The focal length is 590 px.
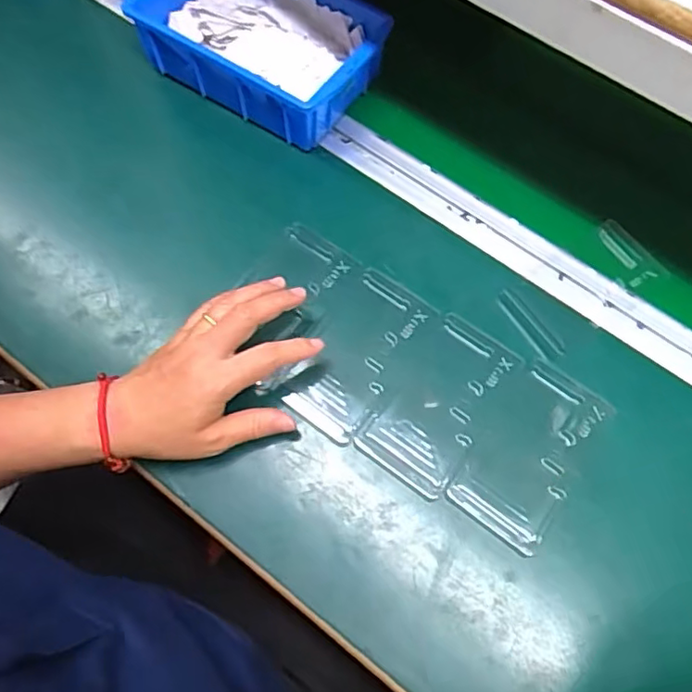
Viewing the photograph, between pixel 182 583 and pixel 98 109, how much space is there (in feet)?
1.41

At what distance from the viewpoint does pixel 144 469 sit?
1.398ft

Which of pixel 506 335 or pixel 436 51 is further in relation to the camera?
pixel 436 51

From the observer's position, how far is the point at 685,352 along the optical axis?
1.497 feet

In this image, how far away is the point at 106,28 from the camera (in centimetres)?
57.9

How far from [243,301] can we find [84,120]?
27.7cm

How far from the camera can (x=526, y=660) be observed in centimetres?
38.7

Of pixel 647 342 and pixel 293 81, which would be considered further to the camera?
pixel 293 81

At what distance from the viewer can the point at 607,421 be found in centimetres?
43.2

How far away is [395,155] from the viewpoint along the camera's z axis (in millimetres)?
525

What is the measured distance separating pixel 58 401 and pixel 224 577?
0.22 metres

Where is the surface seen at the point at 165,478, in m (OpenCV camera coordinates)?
(-0.124, 0.091, 0.429)

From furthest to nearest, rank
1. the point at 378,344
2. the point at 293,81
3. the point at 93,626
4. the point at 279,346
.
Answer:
1. the point at 293,81
2. the point at 378,344
3. the point at 279,346
4. the point at 93,626

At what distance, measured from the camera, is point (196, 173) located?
20.52 inches

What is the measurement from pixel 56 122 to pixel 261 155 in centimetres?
19.6

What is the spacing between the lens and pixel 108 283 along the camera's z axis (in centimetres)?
56.6

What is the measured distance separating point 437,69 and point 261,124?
0.17 meters

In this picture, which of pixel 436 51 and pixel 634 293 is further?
pixel 436 51

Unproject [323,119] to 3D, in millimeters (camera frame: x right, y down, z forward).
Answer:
(-19, -199, 510)

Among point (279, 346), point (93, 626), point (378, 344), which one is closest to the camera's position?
point (93, 626)

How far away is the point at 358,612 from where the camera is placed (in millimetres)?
401

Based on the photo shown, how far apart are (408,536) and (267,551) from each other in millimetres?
96

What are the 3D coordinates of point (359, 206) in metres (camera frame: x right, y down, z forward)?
(0.013, -0.118, 0.494)
